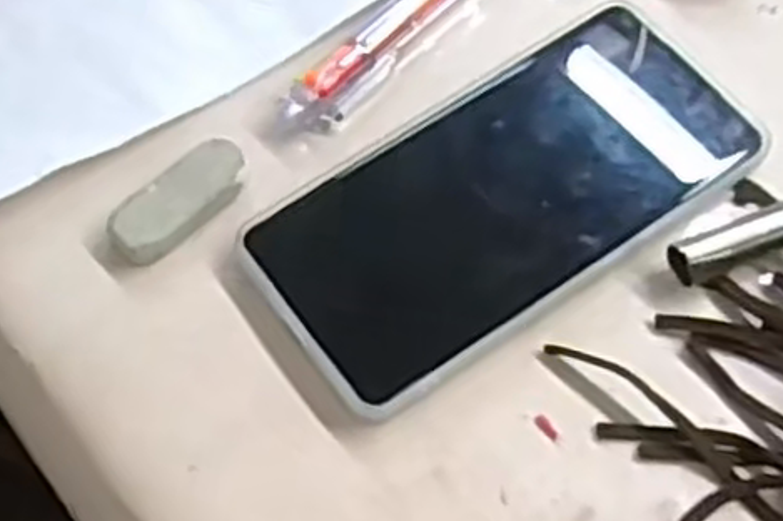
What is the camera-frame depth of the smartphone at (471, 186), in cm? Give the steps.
Edge pixels: (295, 339), (701, 73)
Actual size parallel to the image plane ~ 15.7 cm
Size in pixels = sqrt((701 - 295)**2 + (339 - 73)**2) = 485 px
Focal length ~ 1090 px
Depth = focal length * actual size / size in pixels = 1090 * 15.7 / 485 = 35.3 cm
